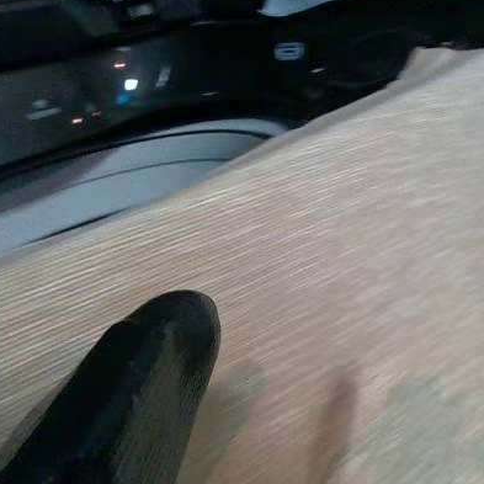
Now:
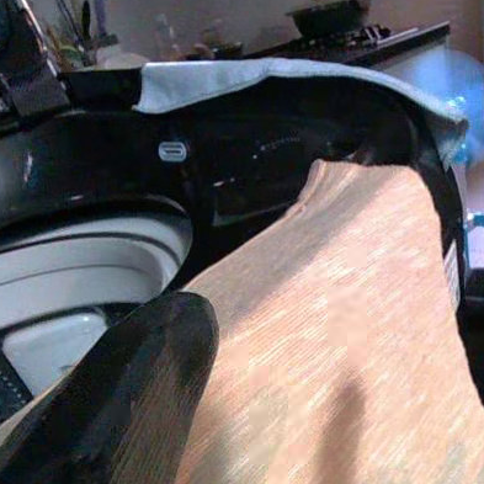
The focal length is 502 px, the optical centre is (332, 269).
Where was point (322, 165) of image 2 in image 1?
[419, 51]
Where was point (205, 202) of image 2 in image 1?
[312, 94]
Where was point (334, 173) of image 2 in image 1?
[429, 56]
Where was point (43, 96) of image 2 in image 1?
[181, 5]
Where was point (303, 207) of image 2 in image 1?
[401, 81]
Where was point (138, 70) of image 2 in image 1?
out of view
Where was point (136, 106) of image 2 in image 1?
[260, 11]
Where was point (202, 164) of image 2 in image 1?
[313, 61]
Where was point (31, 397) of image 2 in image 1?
hidden
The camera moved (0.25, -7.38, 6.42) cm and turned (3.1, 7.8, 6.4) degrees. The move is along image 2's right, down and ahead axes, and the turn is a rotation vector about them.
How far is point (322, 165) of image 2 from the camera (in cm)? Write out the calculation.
Match in image 1: (419, 51)
Lens distortion: small
Corrected for the turn = (419, 51) rotated by (-3.1, -7.8, -6.4) degrees = (326, 80)
Shift in y = 80 − 165 = -85 px
Pixels from centre = 80 − 269 = -189 px
Depth = (focal length × move down − pixels from centre × move ahead) / shift = (502 × (-7.38) − (-189) × 6.42) / (-85) = (-3704.76 − (-1213.38)) / (-85) = -2491.38 / (-85) = 29.3 cm
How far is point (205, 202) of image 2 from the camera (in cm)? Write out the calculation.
Match in image 1: (312, 94)
Lens distortion: small
Corrected for the turn = (312, 94) rotated by (-3.1, -7.8, -6.4) degrees = (226, 128)
Shift in y = 128 − 202 = -74 px
Pixels from centre = 128 − 269 = -141 px
Depth = (focal length × move down − pixels from centre × move ahead) / shift = (502 × (-7.38) − (-141) × 6.42) / (-74) = (-3704.76 − (-905.22)) / (-74) = -2799.54 / (-74) = 37.8 cm
